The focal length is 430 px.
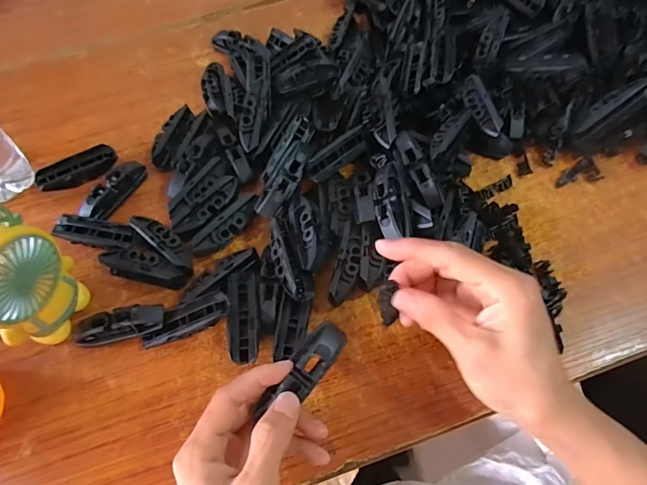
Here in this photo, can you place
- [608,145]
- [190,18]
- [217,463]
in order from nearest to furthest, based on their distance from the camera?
[217,463]
[608,145]
[190,18]

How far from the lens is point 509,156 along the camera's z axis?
409mm

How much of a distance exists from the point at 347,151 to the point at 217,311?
17.9 centimetres

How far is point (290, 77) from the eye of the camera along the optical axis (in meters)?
0.419

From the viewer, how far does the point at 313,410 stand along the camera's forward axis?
11.73 inches

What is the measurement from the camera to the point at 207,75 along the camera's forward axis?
1.459ft

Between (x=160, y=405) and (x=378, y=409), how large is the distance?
0.157m

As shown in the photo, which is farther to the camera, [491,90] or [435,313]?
[491,90]

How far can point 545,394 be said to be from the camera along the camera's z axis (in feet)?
0.713

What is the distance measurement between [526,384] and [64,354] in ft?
1.053

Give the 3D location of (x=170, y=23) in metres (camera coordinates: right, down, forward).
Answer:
(-0.182, -0.258, 0.522)

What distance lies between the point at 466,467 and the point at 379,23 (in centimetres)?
52.5

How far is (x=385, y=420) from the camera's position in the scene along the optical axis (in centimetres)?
29.5

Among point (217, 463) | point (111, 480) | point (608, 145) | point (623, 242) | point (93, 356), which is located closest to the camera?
point (217, 463)

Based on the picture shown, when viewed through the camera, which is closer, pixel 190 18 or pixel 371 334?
pixel 371 334

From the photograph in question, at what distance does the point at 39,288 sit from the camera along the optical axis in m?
0.287

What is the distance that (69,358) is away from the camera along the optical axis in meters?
0.321

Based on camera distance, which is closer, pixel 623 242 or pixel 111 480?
pixel 111 480

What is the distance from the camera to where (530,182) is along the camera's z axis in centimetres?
39.6

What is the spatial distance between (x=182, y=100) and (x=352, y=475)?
16.34 inches

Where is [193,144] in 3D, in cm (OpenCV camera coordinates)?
(-11.9, -8.8, 39.4)

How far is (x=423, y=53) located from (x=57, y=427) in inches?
17.42

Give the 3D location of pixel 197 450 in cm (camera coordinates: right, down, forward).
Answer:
(-6.7, 11.0, 22.0)
